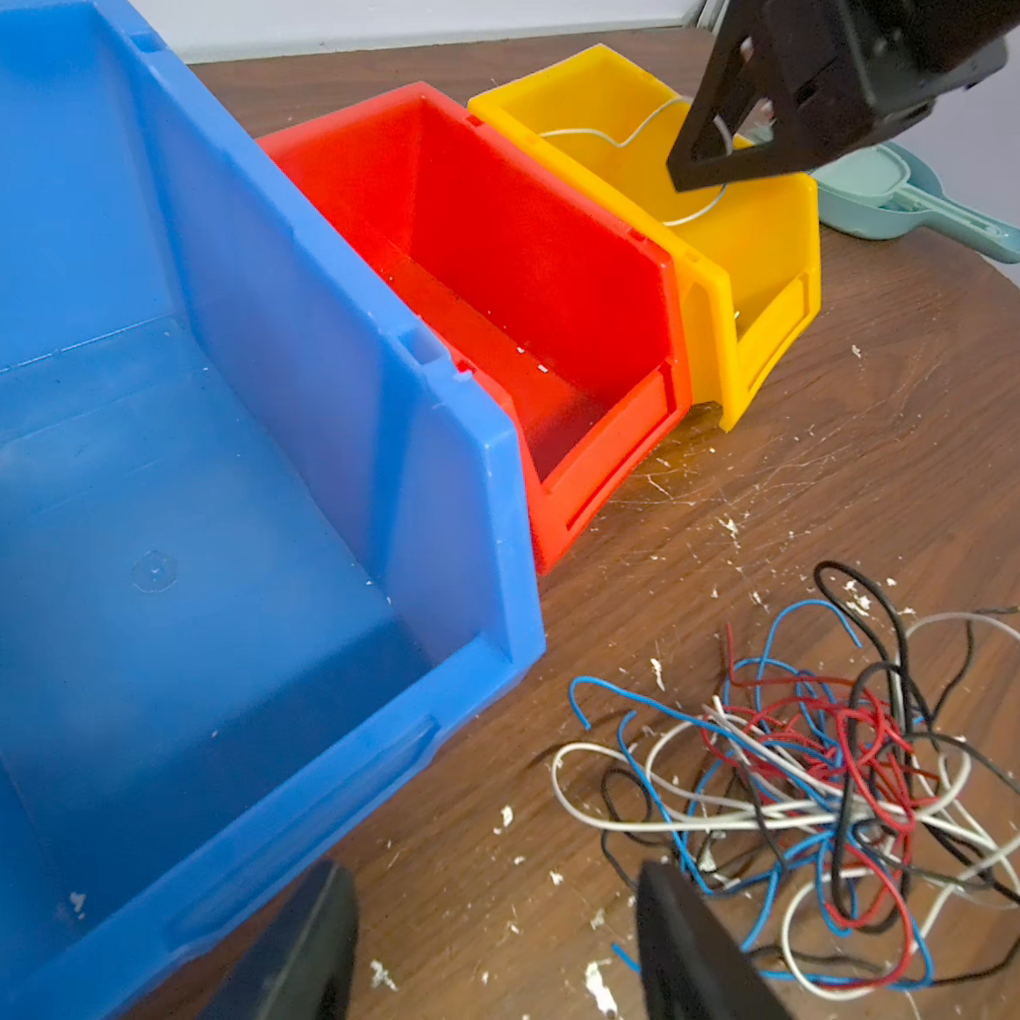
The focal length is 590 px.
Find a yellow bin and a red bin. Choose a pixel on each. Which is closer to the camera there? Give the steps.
Yellow bin: pixel (589, 114), depth ~ 33.9 cm
Red bin: pixel (542, 290), depth ~ 28.7 cm
Comparison: 28.7 < 33.9
Closer to the camera: red bin
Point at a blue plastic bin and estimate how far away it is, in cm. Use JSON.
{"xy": [92, 561], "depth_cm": 21.8}
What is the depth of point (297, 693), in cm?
21.0
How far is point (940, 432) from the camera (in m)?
0.370
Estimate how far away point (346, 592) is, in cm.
23.1
